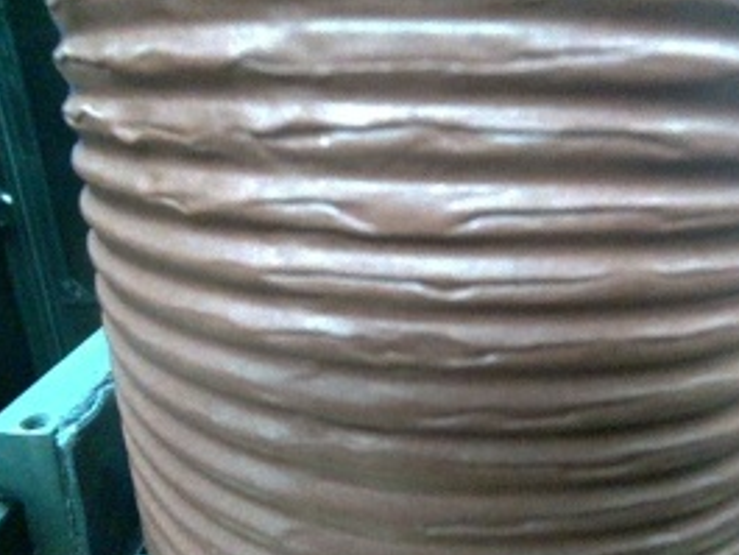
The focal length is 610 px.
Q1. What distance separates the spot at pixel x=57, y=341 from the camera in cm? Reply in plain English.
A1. From the viewpoint of this photo, the spot at pixel x=57, y=341 is 120 centimeters away.

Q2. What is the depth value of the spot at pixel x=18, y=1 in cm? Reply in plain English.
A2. The scene depth at the spot at pixel x=18, y=1 is 111 centimeters.

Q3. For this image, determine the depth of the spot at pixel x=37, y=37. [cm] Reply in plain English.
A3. The camera is separated from the spot at pixel x=37, y=37 by 113 centimeters.

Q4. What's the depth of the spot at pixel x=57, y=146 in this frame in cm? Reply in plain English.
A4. The camera's distance to the spot at pixel x=57, y=146 comes out to 115 centimeters.

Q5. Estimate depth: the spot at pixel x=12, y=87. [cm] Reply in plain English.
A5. Along the camera's viewing axis, the spot at pixel x=12, y=87 is 112 centimeters out.

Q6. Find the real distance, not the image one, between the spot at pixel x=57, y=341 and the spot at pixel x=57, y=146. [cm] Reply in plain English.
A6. The spot at pixel x=57, y=146 lies at a distance from the spot at pixel x=57, y=341 of about 37 centimeters.

